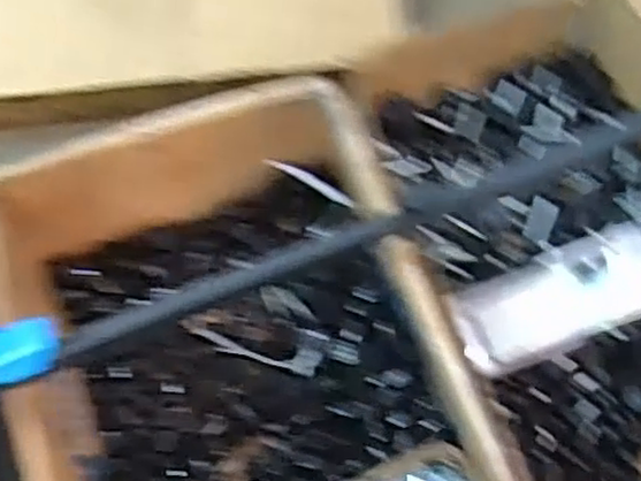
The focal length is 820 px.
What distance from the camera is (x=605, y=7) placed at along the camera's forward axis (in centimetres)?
89.6

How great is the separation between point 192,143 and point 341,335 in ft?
0.753

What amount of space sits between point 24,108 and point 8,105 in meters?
0.047

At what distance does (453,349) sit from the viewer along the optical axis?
671 mm

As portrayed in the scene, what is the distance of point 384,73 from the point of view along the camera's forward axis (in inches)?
37.80

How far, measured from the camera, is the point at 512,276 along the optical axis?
811mm

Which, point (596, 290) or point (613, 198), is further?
point (613, 198)

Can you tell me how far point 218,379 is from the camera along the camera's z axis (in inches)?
32.79

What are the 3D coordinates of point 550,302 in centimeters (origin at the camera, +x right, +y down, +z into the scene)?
(22.5, 6.0, 77.3)

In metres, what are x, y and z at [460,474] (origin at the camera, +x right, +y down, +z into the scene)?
(0.126, 0.210, 0.704)

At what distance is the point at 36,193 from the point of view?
2.513ft

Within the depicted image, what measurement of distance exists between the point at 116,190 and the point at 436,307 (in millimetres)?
319

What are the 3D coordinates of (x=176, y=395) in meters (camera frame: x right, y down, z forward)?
(-0.141, 0.157, 0.830)

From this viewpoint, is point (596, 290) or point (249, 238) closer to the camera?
point (596, 290)

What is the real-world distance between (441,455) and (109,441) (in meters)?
0.332

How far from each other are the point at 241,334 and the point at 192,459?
0.437ft

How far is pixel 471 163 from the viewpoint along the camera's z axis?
3.004ft

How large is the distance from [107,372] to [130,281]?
0.098 m

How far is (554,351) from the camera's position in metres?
0.745

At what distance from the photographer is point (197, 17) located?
1.992 metres
